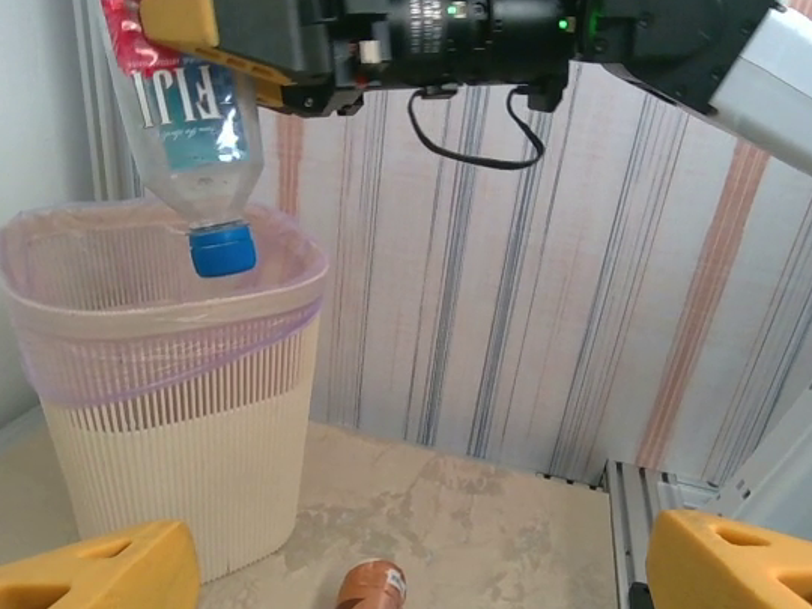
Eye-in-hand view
**Question:** If this image is rotated 90 degrees clockwise, would the blue cap at (223, 250) end up below or above the gripper?
**Answer:** above

**Question:** Which of the image's two halves, right or left, should you print if you want the beige ribbed plastic bin at (169, 375) out of the print?
**Answer:** right

